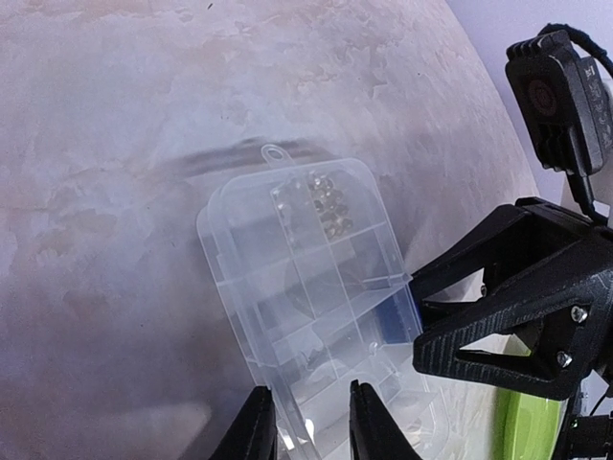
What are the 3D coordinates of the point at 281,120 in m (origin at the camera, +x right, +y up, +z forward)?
(-0.011, 0.045, 0.133)

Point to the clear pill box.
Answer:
(306, 278)

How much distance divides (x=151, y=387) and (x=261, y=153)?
88 mm

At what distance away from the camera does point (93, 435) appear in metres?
0.07

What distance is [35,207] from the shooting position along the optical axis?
0.07m

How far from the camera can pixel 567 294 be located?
0.284ft

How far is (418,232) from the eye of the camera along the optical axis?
172 mm

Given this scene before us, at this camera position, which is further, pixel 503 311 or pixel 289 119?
pixel 289 119

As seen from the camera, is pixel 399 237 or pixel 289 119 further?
pixel 399 237

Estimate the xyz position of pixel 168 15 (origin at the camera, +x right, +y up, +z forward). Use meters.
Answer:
(-0.056, 0.087, 0.110)

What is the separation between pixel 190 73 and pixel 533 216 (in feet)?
0.52

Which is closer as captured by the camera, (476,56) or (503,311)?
(503,311)

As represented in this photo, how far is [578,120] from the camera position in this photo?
0.09m

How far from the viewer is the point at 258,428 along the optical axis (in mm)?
71

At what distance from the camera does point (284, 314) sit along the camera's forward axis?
0.368 ft

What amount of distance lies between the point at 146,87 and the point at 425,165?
159 millimetres

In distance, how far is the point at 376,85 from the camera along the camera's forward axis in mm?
186

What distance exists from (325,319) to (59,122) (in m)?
0.11
